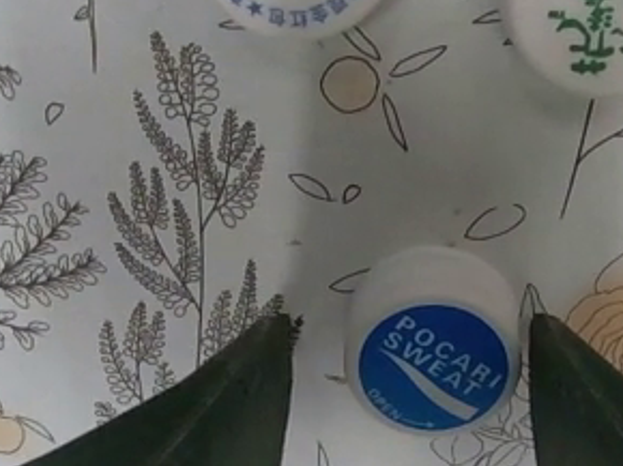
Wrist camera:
Pixel (538, 93) has a depth from the camera of 13.0cm.
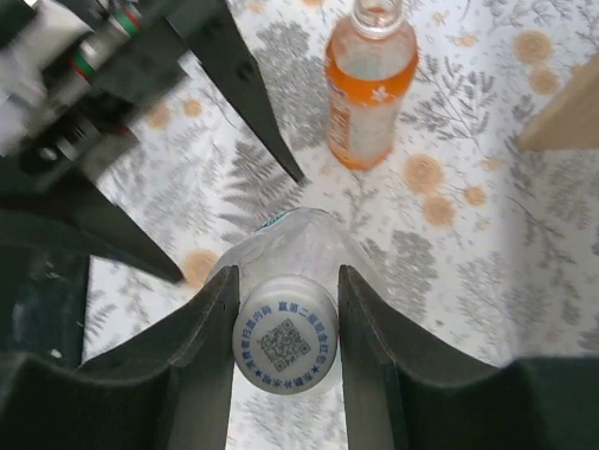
Pixel (313, 89) has a depth from the camera of 49.0cm.
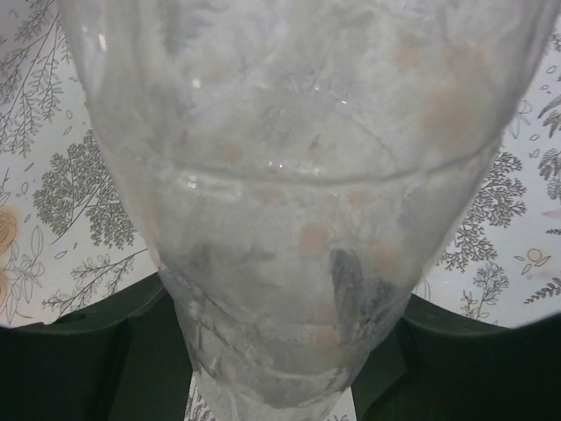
Pixel (132, 233) has a depth from the camera of 22.0cm.
